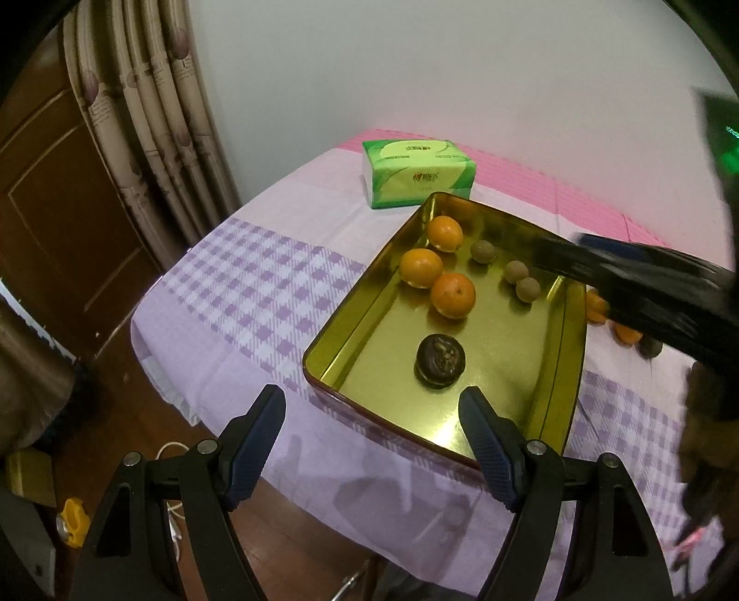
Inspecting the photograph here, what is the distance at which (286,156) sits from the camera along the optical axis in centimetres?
74.0

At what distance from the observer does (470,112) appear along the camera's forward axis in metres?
0.41

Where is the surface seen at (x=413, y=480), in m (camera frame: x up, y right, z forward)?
(-0.115, 0.029, 0.170)

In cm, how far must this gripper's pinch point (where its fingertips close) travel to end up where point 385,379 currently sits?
8.7

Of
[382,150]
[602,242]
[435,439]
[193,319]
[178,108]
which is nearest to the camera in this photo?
[602,242]

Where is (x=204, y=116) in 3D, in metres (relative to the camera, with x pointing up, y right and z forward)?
(0.699, -0.591, 0.698)

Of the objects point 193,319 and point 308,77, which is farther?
point 308,77

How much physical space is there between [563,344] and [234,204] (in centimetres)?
119.8

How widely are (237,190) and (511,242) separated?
110.0cm

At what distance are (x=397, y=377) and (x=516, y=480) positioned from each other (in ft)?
0.51

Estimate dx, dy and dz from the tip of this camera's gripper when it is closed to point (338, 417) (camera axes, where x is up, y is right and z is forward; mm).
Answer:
(-42, -23, 68)

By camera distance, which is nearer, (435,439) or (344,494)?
(344,494)

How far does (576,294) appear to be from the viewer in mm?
217

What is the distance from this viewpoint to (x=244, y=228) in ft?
1.10

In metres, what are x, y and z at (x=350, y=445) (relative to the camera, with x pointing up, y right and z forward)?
(-0.094, -0.015, 0.187)

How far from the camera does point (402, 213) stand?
33.3 cm

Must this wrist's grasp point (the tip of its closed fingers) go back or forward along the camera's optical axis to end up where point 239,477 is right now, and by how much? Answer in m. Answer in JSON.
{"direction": "back", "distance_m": 0.066}

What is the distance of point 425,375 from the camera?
204 mm

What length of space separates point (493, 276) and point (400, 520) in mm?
236

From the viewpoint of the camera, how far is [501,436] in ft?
0.25

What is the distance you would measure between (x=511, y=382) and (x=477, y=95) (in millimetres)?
490

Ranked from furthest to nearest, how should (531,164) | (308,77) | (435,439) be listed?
(308,77)
(531,164)
(435,439)

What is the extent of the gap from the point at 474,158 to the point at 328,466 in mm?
518

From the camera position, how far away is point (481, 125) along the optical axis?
1.382ft

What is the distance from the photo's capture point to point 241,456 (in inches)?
2.73

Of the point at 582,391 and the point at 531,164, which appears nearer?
the point at 582,391

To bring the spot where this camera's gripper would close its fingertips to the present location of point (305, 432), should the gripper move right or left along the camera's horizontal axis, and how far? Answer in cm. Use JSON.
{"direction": "left", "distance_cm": 4.7}
